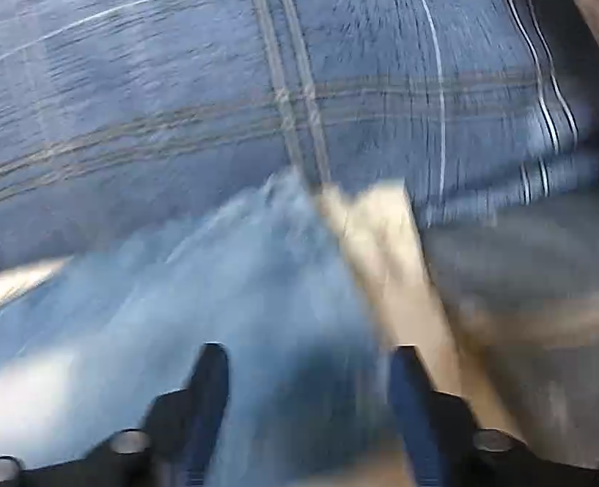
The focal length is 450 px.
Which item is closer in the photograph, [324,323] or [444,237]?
[324,323]

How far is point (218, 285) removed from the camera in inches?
8.28

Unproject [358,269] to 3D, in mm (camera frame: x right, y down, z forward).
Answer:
(28, 12, 210)

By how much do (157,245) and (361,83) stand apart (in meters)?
0.137

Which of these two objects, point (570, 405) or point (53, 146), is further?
point (53, 146)

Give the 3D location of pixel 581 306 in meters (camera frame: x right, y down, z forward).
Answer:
(0.141, 0.032, 0.193)

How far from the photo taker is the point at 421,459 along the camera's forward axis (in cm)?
8.5

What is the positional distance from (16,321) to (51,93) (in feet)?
0.444

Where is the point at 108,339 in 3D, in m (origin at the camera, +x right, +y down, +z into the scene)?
(-0.095, 0.048, 0.207)

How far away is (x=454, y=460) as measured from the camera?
0.238 ft

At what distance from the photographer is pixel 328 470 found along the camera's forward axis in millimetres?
160

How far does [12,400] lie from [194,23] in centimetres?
21.9

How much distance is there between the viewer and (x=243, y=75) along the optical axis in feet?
0.690

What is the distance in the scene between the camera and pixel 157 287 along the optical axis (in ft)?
0.721

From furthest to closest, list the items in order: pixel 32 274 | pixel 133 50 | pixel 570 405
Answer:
pixel 32 274 → pixel 133 50 → pixel 570 405

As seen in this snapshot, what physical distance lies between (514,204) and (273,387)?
0.563 ft

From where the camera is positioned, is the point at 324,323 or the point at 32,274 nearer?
the point at 324,323

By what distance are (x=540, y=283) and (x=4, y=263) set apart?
12.90 inches

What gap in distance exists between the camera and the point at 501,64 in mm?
206

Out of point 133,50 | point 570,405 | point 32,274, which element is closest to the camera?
point 570,405

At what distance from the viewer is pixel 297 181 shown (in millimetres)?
239

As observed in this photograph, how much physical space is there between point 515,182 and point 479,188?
0.023 meters

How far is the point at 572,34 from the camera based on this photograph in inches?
7.76
